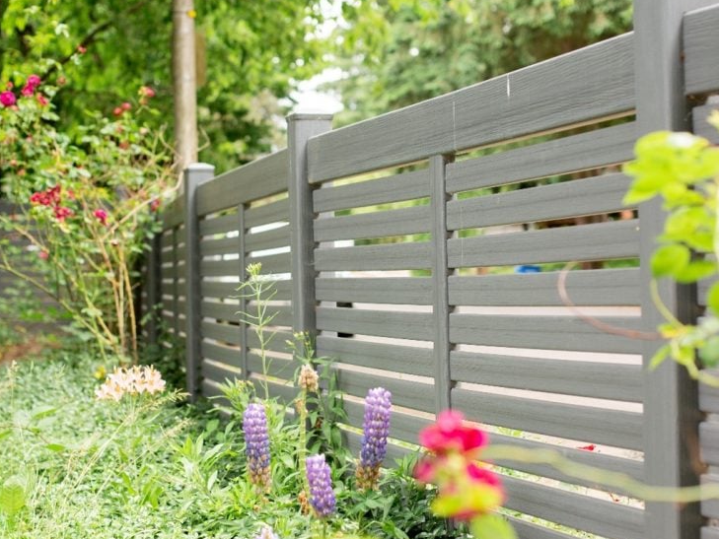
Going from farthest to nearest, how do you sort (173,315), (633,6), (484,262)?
(173,315), (484,262), (633,6)

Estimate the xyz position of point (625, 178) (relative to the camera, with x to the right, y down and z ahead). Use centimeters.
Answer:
(61, -21, 235)

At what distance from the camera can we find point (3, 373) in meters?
7.32

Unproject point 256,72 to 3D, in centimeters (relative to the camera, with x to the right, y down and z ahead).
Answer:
(-138, -266, 1371)

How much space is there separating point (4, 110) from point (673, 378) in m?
5.89

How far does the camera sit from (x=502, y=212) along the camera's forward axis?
9.35ft

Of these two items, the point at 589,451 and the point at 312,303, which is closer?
the point at 589,451

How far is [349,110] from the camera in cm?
2548

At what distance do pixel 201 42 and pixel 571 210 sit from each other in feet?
20.6

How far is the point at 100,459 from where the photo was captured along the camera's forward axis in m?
4.37

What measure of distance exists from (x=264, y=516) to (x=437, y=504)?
2386 mm

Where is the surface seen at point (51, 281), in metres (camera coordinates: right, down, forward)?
(-2.41, 0.09, 7.98)

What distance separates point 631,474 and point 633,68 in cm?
94

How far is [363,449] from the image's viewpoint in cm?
302

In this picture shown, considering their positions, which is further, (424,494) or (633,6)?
(424,494)

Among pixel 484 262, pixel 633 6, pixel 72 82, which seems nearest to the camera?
pixel 633 6

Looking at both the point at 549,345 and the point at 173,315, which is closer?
the point at 549,345

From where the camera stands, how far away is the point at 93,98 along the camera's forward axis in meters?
12.6

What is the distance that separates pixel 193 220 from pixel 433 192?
3.51 m

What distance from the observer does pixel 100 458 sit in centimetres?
435

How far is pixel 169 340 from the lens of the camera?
7.50 meters

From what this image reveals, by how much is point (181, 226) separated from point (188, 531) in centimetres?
383

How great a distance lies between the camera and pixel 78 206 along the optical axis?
8045 mm
